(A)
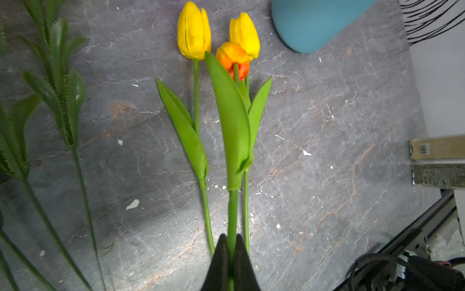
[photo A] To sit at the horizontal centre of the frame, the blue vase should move left.
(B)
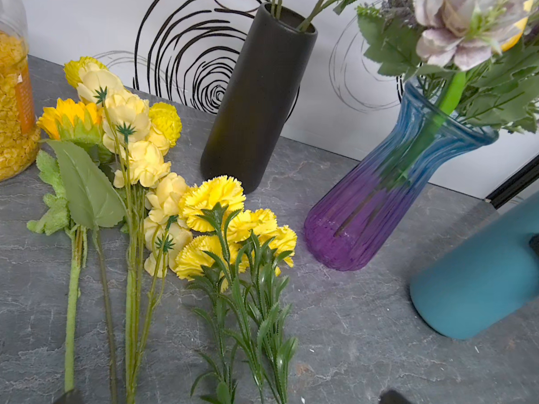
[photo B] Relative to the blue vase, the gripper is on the left.
